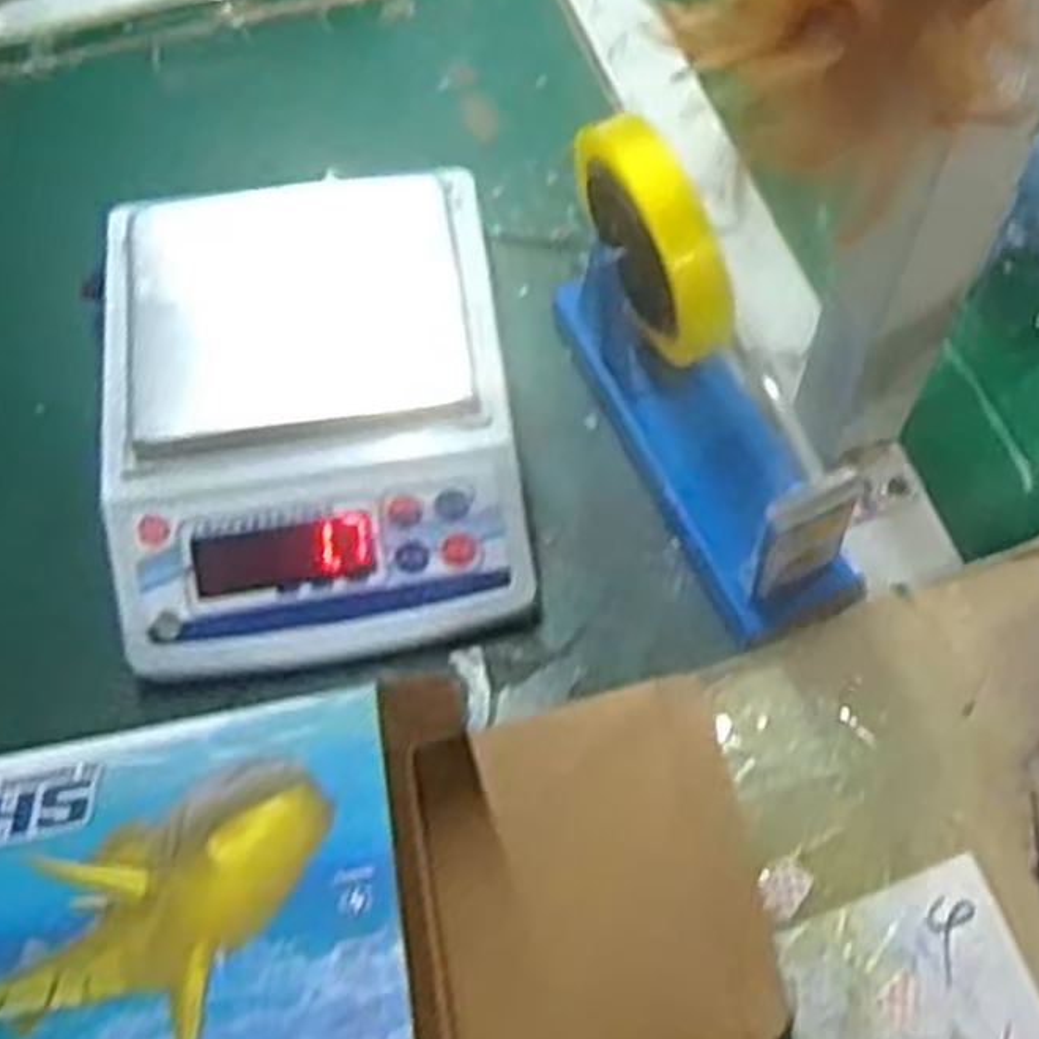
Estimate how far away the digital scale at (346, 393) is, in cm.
57.8
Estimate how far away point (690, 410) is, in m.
0.502
